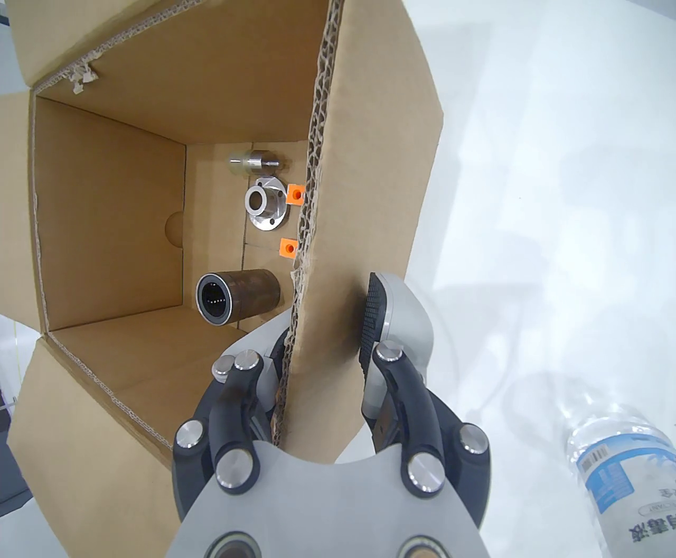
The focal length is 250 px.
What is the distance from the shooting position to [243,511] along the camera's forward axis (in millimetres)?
54

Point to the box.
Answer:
(106, 212)

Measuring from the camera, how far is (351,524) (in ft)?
0.174

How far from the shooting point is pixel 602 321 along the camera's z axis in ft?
0.549

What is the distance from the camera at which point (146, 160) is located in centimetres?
27.2

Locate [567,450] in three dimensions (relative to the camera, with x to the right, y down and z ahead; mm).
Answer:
(183, 129, 188)

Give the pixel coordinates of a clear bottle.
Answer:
[618,476]

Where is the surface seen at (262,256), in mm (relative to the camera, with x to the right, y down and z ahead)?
(-75, -26, 279)

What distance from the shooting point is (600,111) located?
0.498 feet

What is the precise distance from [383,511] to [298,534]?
1.8 cm

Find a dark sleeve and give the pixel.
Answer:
(237, 297)

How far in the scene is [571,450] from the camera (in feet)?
0.610

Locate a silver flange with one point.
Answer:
[266,204]

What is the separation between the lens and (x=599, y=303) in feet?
0.547

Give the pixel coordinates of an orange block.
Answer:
(288,248)

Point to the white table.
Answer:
(528,159)

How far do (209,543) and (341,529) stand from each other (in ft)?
0.088

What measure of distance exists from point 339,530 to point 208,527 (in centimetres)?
2.7

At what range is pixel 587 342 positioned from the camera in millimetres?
173

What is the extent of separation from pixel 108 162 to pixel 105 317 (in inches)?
6.53
